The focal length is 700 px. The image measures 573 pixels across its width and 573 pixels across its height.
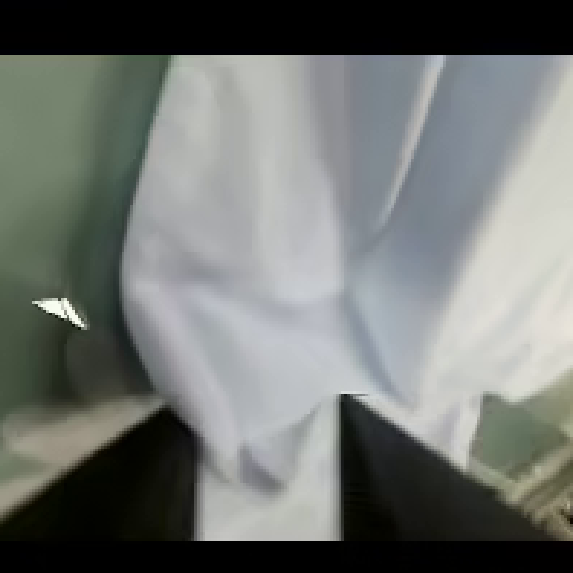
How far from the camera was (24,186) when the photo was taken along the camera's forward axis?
11.2 cm

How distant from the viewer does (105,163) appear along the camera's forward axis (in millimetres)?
119

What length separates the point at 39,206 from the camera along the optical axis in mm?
115

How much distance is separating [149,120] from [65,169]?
1.7 centimetres

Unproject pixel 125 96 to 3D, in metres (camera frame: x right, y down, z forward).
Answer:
(-0.027, -0.032, 0.117)

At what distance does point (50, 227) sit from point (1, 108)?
21 mm

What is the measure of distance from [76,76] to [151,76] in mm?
12

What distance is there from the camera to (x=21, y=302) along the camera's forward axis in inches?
4.76

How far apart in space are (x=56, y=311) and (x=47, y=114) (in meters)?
0.036

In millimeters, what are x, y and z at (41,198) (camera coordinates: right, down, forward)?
(-40, -15, 115)

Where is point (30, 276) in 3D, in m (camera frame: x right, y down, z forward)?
(-0.044, -0.002, 0.120)

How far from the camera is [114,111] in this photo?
117 mm

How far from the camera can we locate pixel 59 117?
0.364ft

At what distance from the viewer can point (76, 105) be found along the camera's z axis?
0.115m

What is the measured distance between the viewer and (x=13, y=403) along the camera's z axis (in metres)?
0.130

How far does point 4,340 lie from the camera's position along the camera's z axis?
0.122 metres

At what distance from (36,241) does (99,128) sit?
0.072 feet
